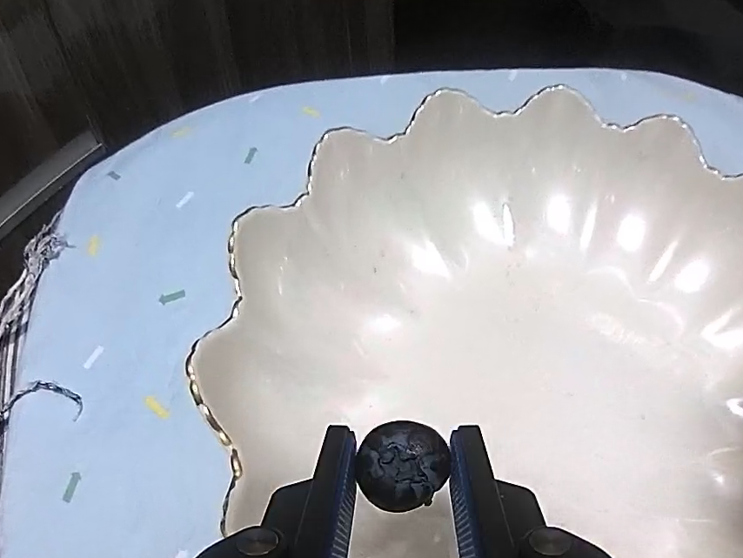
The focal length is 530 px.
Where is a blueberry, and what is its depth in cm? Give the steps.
Pixel: (400, 461)
Edges: (402, 420), (402, 511)
Apparent size = 511 − 420 = 91 px
True size ≈ 2.0 cm
Depth = focal length × true size / apparent size = 530 × 2.0 / 91 = 11.6 cm
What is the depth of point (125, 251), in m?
0.278
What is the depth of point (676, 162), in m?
0.241
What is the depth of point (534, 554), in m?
0.071
